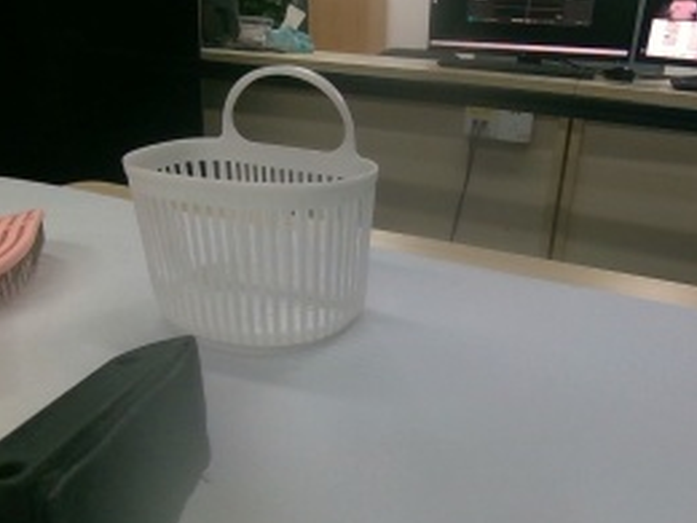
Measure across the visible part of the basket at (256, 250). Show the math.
Physical span ~ 12.7 cm
Edges: (143, 239), (373, 185)
Apparent span = sqrt((373 - 143)**2 + (239 - 185)**2) = 236 px
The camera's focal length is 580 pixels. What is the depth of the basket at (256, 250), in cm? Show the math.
Distance = focal length * physical span / apparent span = 580 * 12.7 / 236 = 31.2 cm
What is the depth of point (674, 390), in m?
0.31
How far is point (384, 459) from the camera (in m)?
0.25
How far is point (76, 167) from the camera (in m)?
1.18
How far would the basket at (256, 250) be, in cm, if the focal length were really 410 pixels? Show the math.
Distance = focal length * physical span / apparent span = 410 * 12.7 / 236 = 22.1 cm
